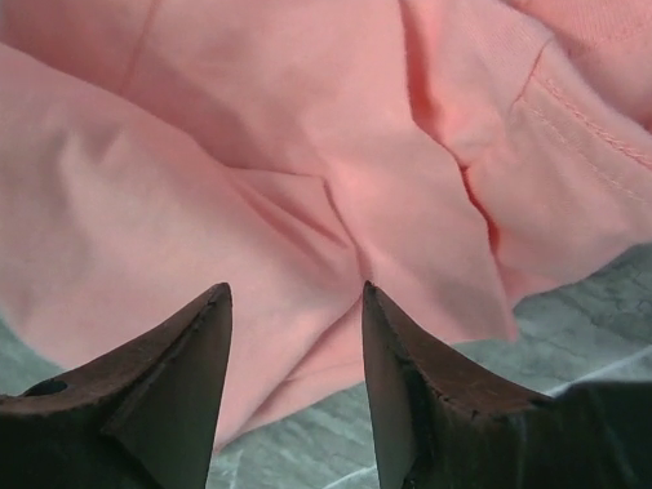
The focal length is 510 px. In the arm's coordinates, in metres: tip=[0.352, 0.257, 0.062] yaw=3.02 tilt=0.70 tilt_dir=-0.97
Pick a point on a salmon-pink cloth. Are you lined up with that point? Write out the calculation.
Salmon-pink cloth: pixel (447, 114)
Where the gripper would land if lowered vertically: (344, 256)
Gap right in the image ≈ 0.033 m
Gap up in the image ≈ 0.051 m
Image right, in the arm's axes = (cos(yaw), sin(yaw)) = (cos(3.02), sin(3.02)) = (-0.993, 0.121)
Image up, in the arm's axes = (-sin(yaw), cos(yaw)) = (-0.121, -0.993)
Move = gap right × image right + gap up × image up = 0.033 × (-0.993, 0.121) + 0.051 × (-0.121, -0.993) = (-0.039, -0.047) m
Goal = tip + move = (0.352, 0.257) + (-0.039, -0.047) = (0.313, 0.210) m
Distance to move = √((-0.039)² + (-0.047)²) = 0.061 m
Lined up (within 0.02 m)? 0.061 ≥ 0.02, so no
